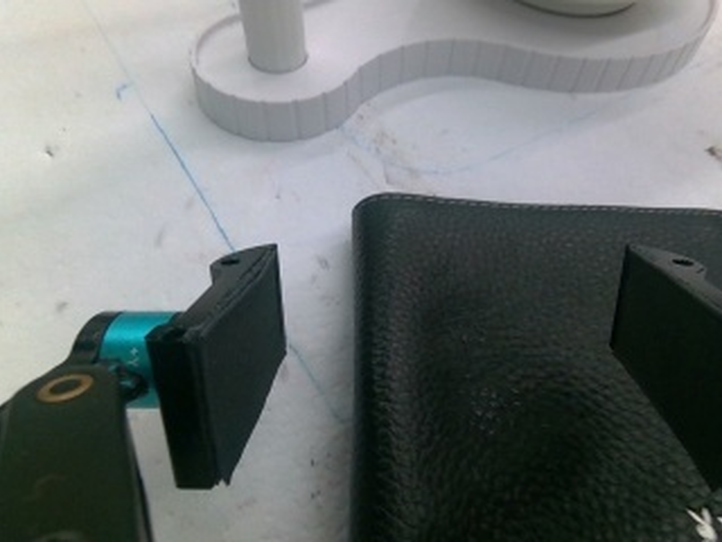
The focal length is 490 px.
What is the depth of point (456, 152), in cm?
17.4
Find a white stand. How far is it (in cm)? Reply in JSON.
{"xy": [436, 68], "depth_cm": 19.3}
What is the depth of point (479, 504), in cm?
9.7
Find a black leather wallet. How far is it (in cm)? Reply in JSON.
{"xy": [515, 339], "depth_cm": 11.8}
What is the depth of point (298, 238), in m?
0.15
